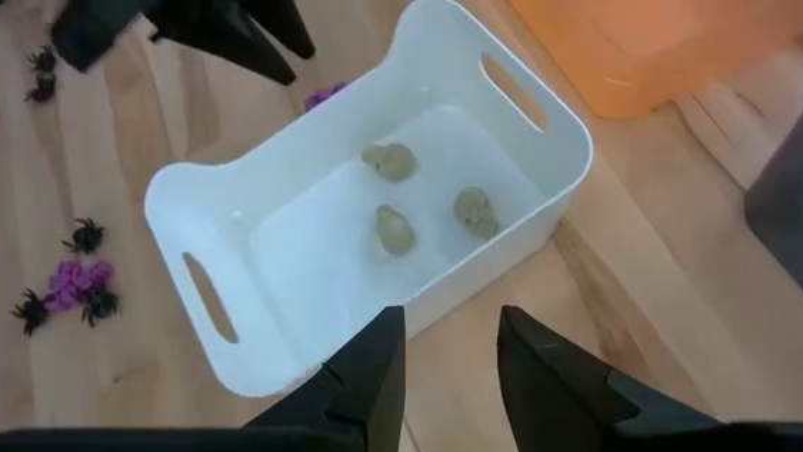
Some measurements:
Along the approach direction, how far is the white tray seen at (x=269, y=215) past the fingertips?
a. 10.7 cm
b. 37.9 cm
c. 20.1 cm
c
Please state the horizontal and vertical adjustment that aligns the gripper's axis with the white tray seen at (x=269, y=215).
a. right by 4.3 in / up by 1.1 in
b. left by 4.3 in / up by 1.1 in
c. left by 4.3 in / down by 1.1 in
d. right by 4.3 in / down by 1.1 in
c
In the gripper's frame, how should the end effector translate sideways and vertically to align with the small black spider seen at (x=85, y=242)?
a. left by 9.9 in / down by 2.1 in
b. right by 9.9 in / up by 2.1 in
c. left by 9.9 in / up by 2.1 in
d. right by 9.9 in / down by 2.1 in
a
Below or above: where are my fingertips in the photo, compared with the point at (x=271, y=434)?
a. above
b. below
a
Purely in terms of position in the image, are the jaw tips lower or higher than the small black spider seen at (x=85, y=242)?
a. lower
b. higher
a
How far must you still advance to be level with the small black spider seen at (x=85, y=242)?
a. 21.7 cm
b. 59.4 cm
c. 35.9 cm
a
